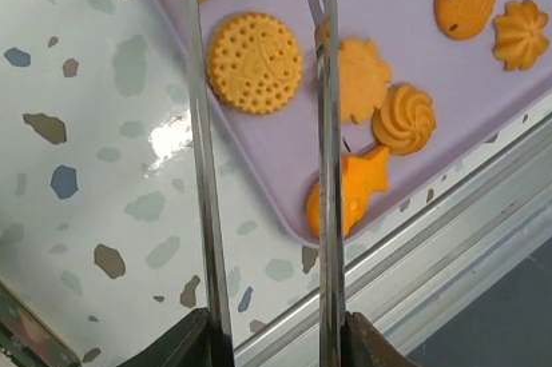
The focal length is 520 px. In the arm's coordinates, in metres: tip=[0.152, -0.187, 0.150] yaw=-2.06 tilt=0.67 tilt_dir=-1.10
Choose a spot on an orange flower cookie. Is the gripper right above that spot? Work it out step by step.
Orange flower cookie: pixel (521, 40)
Spot straight below the gripper: (174, 202)
Gap right in the picture ~ 0.215 m
Gap up in the picture ~ 0.085 m
Picture right, in the arm's axes = (cos(yaw), sin(yaw)) = (cos(-2.06), sin(-2.06)) = (-0.470, -0.883)
Picture up, in the arm's axes = (-sin(yaw), cos(yaw)) = (0.883, -0.470)
Move = gap right * picture right + gap up * picture up = 0.215 * (-0.470, -0.883) + 0.085 * (0.883, -0.470) = (-0.026, -0.230) m
Target = tip + move = (0.152, -0.187) + (-0.026, -0.230) = (0.126, -0.417) m
Length of the move = sqrt((-0.026)**2 + (-0.230)**2) = 0.231 m
Lined up (within 0.02 m)? 0.231 >= 0.02, so no
